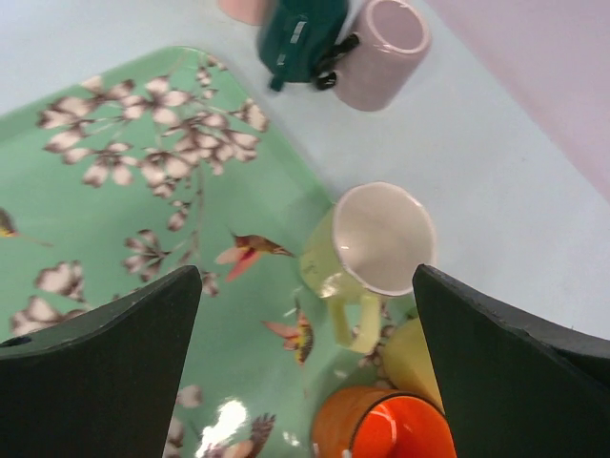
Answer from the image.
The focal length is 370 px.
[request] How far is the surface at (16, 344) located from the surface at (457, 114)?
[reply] Close to 503 mm.
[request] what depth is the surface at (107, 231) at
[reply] It's about 310 mm away.
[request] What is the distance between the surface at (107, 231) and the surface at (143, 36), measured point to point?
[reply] That's roughly 209 mm.
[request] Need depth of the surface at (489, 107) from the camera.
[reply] It's 496 mm away.
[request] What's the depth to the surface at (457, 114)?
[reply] It's 475 mm away.
